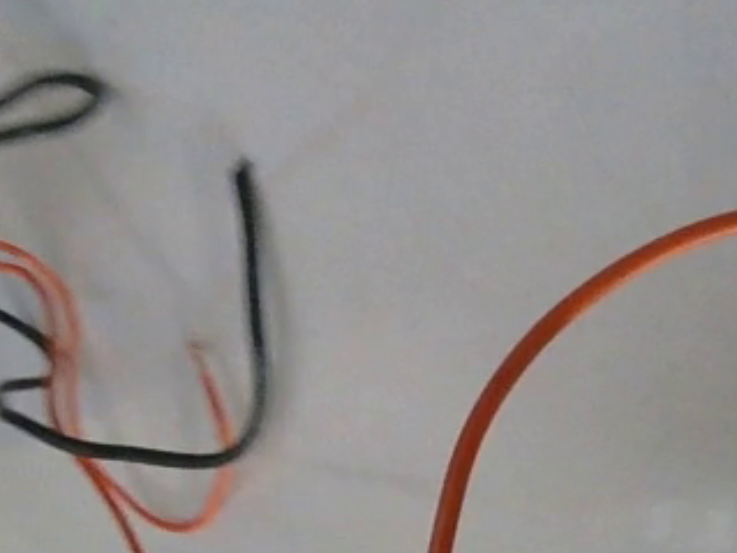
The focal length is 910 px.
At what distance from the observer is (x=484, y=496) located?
130mm

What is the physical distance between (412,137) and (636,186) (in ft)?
0.111

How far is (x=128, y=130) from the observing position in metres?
0.172

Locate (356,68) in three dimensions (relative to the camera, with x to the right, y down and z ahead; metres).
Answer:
(-0.001, -0.028, 0.129)

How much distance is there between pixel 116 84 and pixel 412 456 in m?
0.086

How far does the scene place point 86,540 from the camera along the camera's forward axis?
22.7cm

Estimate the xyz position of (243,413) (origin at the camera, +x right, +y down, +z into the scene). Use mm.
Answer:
(-23, 25, 167)

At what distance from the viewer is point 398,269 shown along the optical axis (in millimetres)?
132

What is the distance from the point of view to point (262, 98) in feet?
0.474

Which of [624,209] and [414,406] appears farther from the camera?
[414,406]

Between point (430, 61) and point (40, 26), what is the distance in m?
0.097

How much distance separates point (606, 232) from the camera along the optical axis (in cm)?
10.7

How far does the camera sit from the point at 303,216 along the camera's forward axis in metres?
0.144

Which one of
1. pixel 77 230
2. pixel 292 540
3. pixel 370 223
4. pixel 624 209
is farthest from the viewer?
pixel 77 230

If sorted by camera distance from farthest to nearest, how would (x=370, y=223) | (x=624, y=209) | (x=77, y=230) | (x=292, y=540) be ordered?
(x=77, y=230), (x=292, y=540), (x=370, y=223), (x=624, y=209)

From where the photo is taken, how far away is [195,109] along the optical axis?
0.156 metres

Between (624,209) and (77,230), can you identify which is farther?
(77,230)

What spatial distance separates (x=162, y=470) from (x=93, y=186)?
0.198 ft

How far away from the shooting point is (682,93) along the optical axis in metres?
0.098

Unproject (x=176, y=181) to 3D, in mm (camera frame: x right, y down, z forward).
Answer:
(-34, -16, 165)

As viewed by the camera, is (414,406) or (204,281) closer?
(414,406)

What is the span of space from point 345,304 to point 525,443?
3.6 centimetres
